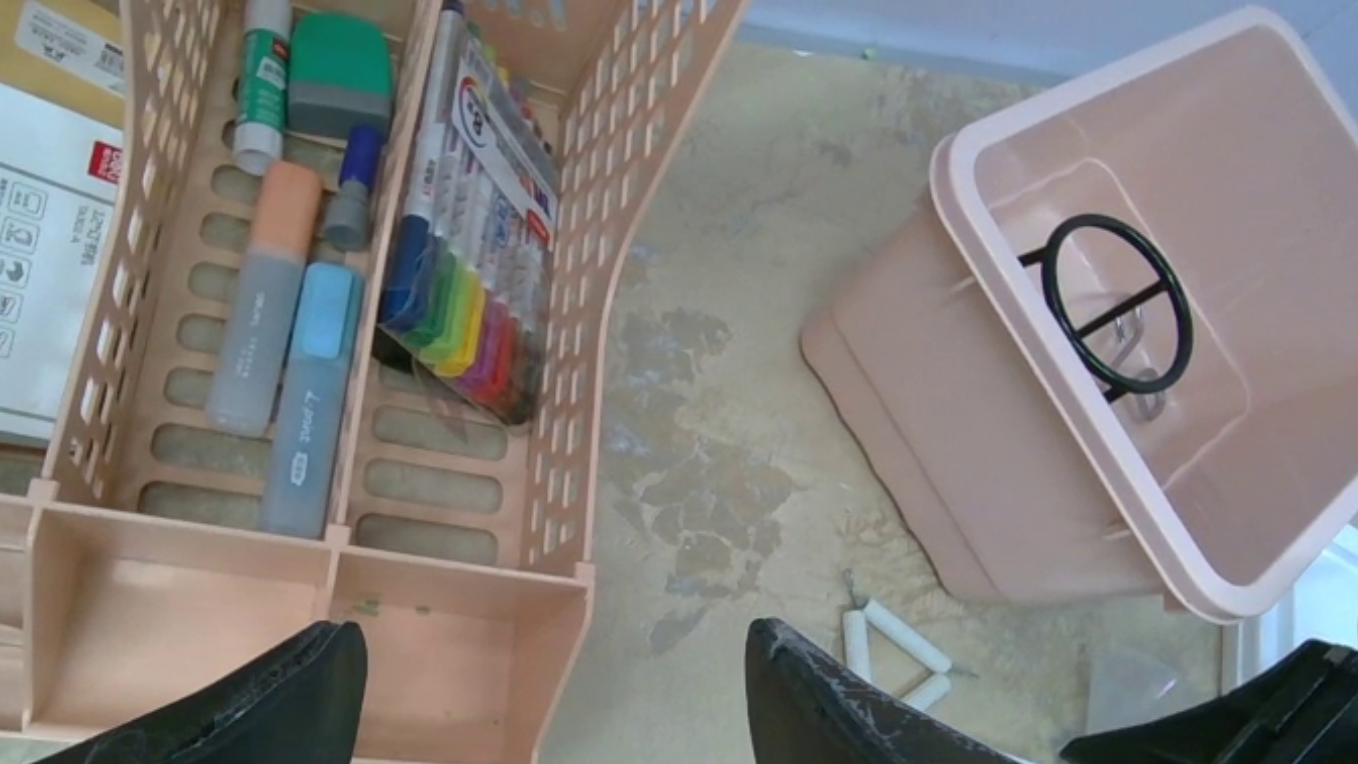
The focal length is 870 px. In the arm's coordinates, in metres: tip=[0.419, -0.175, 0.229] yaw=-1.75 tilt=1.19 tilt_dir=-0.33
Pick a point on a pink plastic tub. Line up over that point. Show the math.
Pink plastic tub: pixel (1068, 496)
Going straight down, the gripper lands at: (386, 725)
Gap right in the image ≈ 0.248 m
Gap up in the image ≈ 0.087 m
Image right, in the arm's axes = (cos(yaw), sin(yaw)) = (cos(-1.75), sin(-1.75)) = (-0.178, -0.984)
Image up, in the arm's axes = (-sin(yaw), cos(yaw)) = (0.984, -0.178)
Move = gap right × image right + gap up × image up = 0.248 × (-0.178, -0.984) + 0.087 × (0.984, -0.178) = (0.041, -0.260) m
Goal = tip + move = (0.419, -0.175) + (0.041, -0.260) = (0.460, -0.435) m
Distance to move = √(0.041² + (-0.260)²) = 0.263 m
Lined up to begin with (within 0.02 m)? 0.263 ≥ 0.02, so no
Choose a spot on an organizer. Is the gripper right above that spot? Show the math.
Organizer: pixel (33, 611)
Going straight down, the gripper lands at: (386, 725)
Gap right in the image ≈ -0.109 m
Gap up in the image ≈ 0.024 m
Image right, in the arm's axes = (cos(yaw), sin(yaw)) = (cos(-1.75), sin(-1.75)) = (-0.178, -0.984)
Image up, in the arm's axes = (-sin(yaw), cos(yaw)) = (0.984, -0.178)
Move = gap right × image right + gap up × image up = -0.109 × (-0.178, -0.984) + 0.024 × (0.984, -0.178) = (0.043, 0.103) m
Goal = tip + move = (0.419, -0.175) + (0.043, 0.103) = (0.462, -0.072) m
Distance to move = √(0.043² + 0.103²) = 0.112 m
Lined up (within 0.02 m)? 0.112 ≥ 0.02, so no
